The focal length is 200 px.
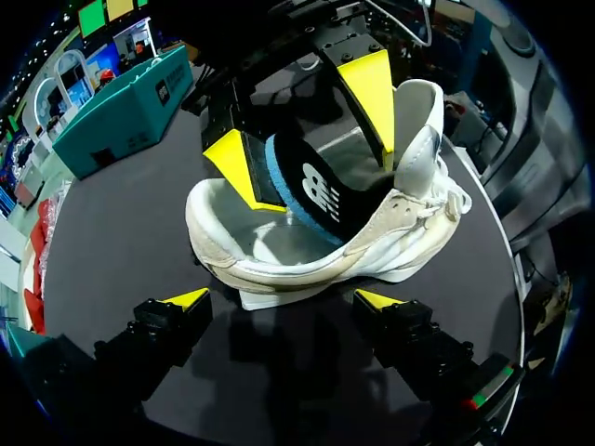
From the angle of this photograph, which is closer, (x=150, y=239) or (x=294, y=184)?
(x=294, y=184)

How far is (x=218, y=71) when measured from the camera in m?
0.088

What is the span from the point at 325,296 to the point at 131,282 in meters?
0.232

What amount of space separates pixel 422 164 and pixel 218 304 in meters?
0.197

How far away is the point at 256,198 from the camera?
2.92 inches

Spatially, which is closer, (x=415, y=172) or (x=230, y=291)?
(x=415, y=172)

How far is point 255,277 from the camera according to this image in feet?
0.340

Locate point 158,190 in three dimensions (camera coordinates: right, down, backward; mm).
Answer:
(-195, -47, -244)

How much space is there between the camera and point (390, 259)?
130 mm

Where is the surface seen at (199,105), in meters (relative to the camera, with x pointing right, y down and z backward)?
(-0.062, -0.080, -0.108)

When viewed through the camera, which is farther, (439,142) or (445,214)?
(445,214)

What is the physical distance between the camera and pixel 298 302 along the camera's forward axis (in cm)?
17.5

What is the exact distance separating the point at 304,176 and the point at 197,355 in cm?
19.1

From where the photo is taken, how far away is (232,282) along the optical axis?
0.114 m

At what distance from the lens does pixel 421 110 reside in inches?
3.14

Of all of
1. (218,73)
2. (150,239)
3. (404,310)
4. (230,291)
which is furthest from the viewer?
(150,239)

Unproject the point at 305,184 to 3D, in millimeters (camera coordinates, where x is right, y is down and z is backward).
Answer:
(7, -17, -88)

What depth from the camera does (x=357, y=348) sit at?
15.1 centimetres

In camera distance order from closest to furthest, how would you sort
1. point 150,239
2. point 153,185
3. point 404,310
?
point 404,310
point 150,239
point 153,185

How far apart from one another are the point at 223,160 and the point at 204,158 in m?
0.223

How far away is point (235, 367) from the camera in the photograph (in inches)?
5.63

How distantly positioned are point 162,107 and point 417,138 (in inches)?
17.49

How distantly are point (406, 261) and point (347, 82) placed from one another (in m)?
0.140
